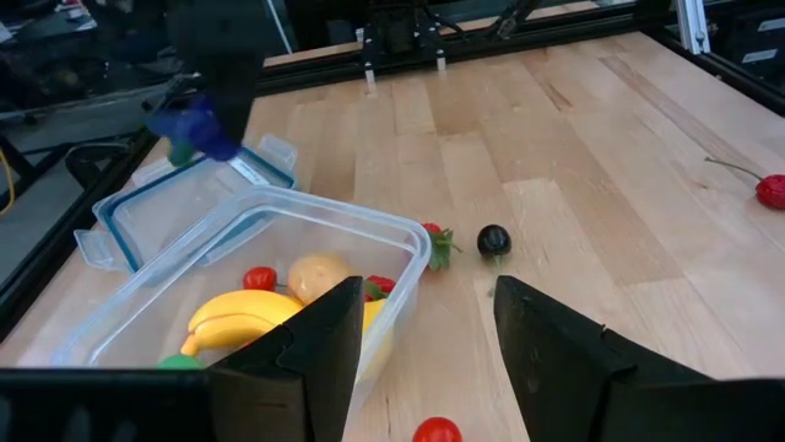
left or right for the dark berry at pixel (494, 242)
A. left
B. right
B

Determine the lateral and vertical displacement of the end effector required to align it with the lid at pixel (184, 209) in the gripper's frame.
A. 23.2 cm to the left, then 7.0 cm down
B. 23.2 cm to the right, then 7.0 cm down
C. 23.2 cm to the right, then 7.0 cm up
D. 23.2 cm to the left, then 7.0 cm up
A

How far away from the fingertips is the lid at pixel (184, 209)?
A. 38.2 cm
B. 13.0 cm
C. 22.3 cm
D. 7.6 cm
A

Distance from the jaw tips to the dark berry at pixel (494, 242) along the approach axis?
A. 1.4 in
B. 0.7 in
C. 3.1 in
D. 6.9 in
D

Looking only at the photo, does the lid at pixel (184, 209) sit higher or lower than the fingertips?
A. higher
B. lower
A

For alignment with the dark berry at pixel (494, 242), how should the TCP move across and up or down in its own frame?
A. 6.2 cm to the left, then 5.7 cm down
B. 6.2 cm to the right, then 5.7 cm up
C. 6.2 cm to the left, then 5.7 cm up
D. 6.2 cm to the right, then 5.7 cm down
D

